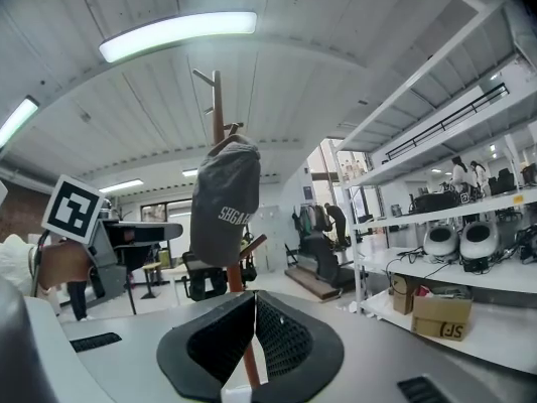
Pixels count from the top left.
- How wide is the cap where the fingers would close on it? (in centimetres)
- 12.0 cm
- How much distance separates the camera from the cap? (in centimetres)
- 24.8 cm
